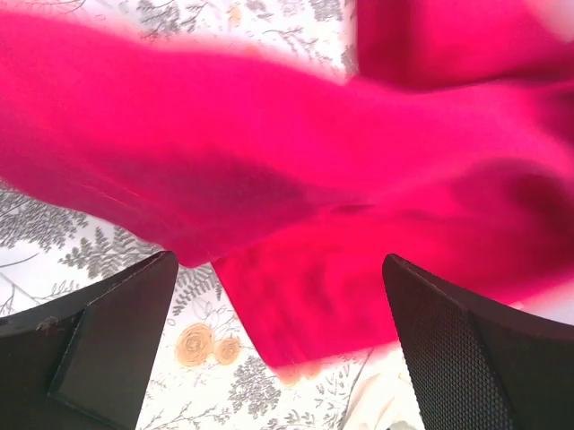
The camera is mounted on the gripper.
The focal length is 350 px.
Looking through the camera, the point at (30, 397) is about 6.5 cm away.
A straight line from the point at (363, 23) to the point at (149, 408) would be 48.1 cm long.
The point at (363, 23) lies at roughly 44.1 cm from the camera.
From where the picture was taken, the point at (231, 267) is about 33.6 cm away.
